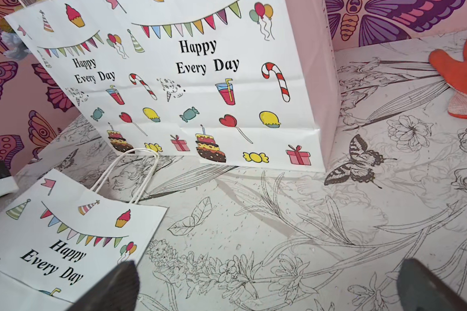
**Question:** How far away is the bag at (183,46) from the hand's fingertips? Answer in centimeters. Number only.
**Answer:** 25.5

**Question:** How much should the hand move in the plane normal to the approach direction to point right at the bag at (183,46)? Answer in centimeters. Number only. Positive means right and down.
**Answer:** [-9.3, -2.6]

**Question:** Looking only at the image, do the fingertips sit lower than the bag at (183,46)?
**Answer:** yes

